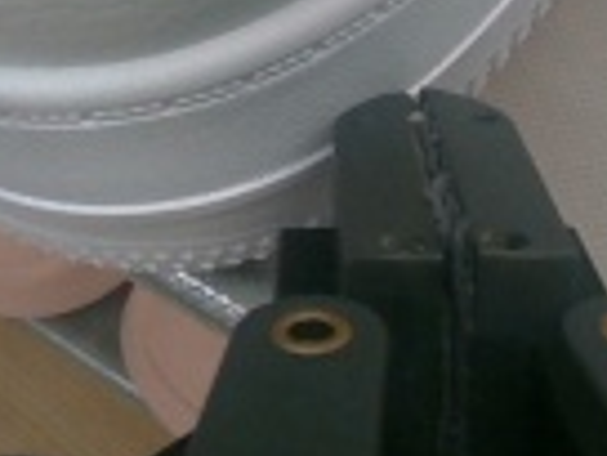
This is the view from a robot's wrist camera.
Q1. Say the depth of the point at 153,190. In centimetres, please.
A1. roughly 11.4 centimetres

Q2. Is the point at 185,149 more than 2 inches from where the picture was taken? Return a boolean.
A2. true

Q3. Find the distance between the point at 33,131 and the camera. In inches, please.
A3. roughly 4.3 inches

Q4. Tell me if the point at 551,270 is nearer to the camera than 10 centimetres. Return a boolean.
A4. true

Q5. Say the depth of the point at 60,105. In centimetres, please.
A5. roughly 10.5 centimetres

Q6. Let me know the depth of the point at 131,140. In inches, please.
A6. roughly 4.3 inches

